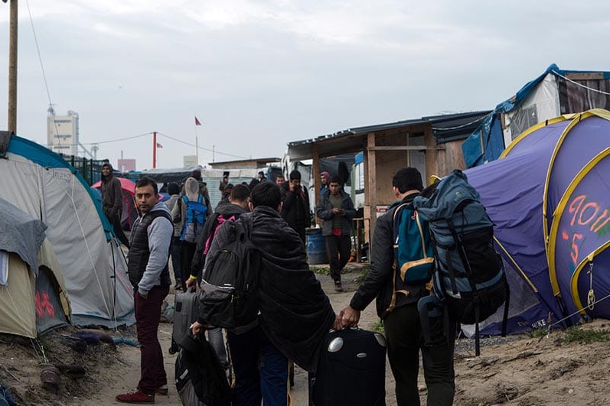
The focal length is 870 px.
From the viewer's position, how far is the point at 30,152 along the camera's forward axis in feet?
37.3

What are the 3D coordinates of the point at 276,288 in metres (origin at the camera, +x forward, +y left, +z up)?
(5.42, 0.18, -0.54)

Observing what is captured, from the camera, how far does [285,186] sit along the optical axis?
1569cm

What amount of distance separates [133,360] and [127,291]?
7.06 ft

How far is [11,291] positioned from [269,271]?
427 cm

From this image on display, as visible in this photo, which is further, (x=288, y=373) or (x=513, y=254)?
(x=513, y=254)

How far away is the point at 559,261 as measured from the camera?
8988mm

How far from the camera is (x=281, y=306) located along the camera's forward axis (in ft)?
17.7

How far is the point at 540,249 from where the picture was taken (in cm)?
924

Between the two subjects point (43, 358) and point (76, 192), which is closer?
point (43, 358)

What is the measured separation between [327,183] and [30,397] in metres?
9.44

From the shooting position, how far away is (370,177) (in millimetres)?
17808

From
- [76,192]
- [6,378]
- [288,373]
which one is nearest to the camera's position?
[288,373]

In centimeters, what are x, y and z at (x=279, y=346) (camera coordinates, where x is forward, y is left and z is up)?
(540, 16, -90)

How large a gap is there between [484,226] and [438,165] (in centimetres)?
1283

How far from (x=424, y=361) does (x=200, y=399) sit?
58.2 inches

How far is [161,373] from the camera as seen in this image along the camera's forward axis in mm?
8186

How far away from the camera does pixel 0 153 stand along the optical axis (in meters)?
11.0

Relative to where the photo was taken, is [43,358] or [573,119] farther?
[573,119]

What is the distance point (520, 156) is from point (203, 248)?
4.48 metres

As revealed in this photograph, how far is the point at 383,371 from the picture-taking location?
222 inches

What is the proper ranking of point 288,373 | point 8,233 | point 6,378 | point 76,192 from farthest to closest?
point 76,192, point 8,233, point 6,378, point 288,373

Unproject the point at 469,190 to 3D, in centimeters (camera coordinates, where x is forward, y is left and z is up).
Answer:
(550, -104, 8)
